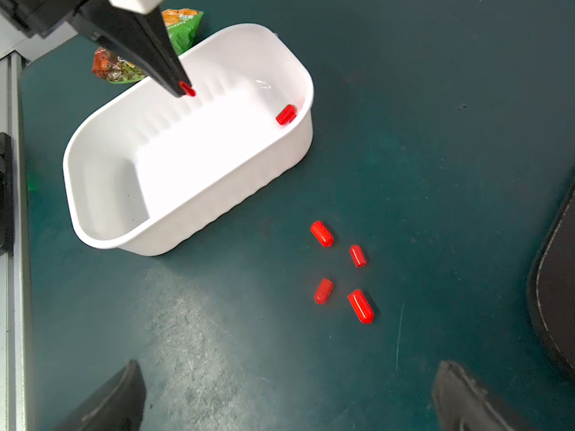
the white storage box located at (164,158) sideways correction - 0.150 meters left
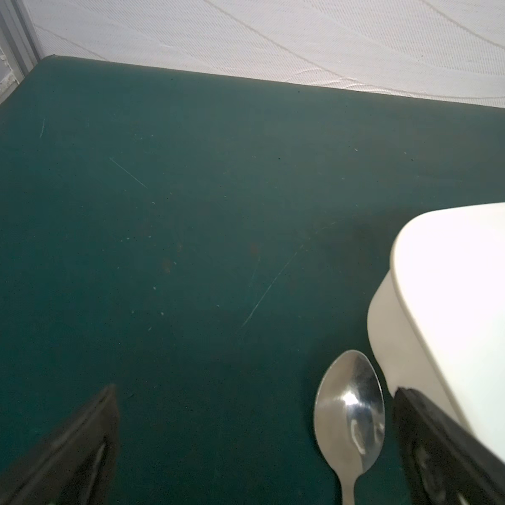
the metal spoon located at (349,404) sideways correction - 0.044 meters right
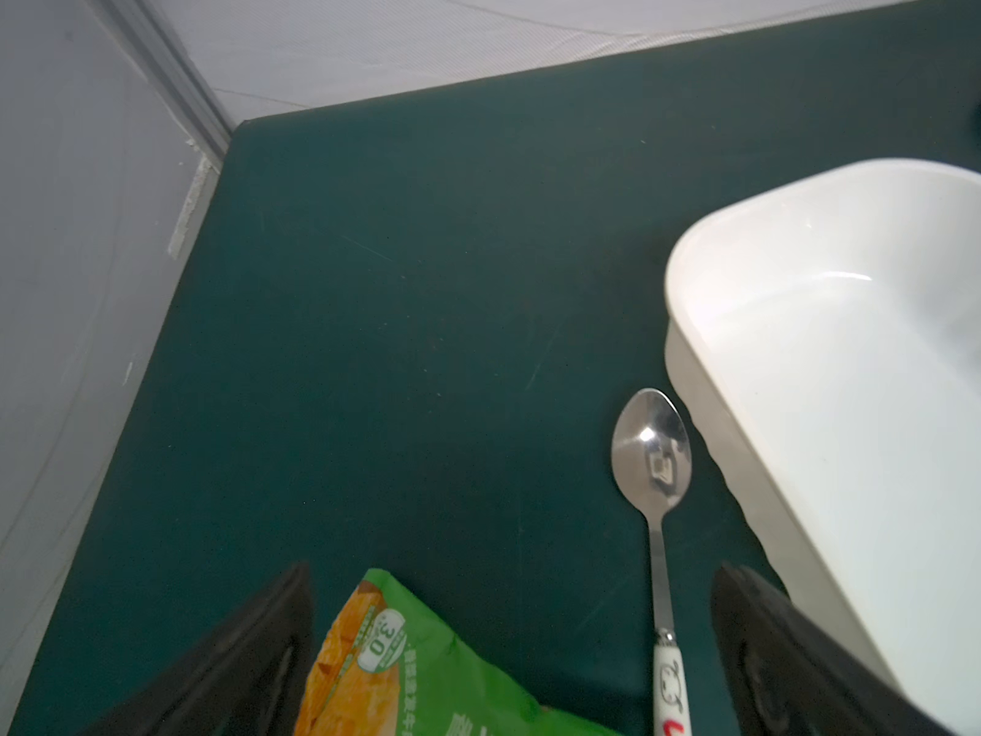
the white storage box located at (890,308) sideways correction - 0.206 meters right
